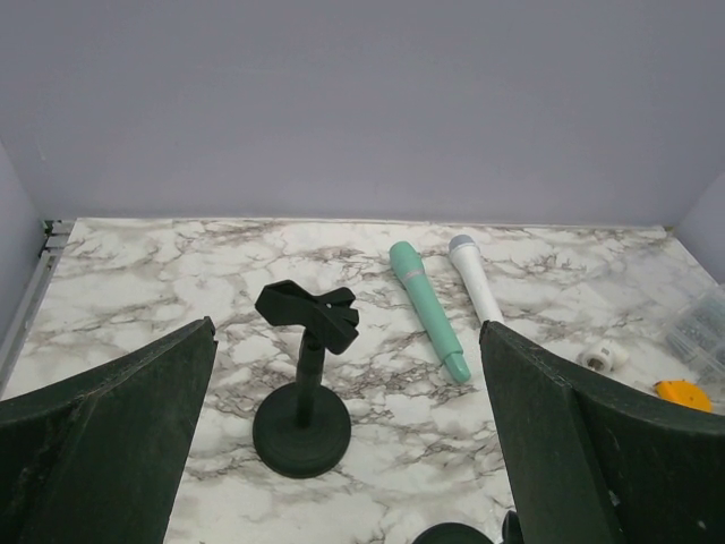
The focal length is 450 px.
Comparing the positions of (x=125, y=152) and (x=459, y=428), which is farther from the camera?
(x=125, y=152)

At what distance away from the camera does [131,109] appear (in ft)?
1.900

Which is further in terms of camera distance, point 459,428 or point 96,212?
point 96,212

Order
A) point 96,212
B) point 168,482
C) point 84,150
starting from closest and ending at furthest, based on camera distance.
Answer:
1. point 168,482
2. point 84,150
3. point 96,212

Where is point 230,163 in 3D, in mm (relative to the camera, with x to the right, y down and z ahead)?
(-202, -170, 661)

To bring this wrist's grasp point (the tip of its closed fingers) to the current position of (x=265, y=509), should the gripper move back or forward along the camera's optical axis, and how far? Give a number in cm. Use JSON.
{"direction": "forward", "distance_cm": 29.1}

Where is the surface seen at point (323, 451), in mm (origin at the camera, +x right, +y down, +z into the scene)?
(-45, 187, 476)

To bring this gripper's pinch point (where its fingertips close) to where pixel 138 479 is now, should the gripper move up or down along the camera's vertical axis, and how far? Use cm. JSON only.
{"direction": "down", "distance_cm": 2.8}

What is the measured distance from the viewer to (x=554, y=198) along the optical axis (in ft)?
2.689

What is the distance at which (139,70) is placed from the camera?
0.546 m

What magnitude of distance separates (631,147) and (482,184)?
0.266m

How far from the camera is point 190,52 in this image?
21.30 inches

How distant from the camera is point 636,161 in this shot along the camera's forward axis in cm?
78.5

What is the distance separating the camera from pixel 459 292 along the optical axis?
0.692m

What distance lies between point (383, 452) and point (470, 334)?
0.223 meters

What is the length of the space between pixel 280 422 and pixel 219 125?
0.408m

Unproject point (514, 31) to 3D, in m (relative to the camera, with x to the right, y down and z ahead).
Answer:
(0.199, -0.327, 0.584)

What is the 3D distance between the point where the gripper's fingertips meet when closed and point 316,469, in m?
0.370

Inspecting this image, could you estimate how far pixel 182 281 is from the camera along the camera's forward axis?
619 mm

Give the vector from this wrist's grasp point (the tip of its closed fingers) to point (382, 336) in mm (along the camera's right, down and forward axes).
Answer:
(29, 62, 461)

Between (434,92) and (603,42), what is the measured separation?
24.5cm

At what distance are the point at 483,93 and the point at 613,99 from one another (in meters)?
0.219

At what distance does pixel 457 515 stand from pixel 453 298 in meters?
0.309

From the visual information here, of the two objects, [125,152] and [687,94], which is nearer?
[125,152]

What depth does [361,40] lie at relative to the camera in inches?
22.18

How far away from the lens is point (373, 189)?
73.8 centimetres

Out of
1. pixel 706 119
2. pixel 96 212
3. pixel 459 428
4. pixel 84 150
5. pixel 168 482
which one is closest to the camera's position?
pixel 168 482
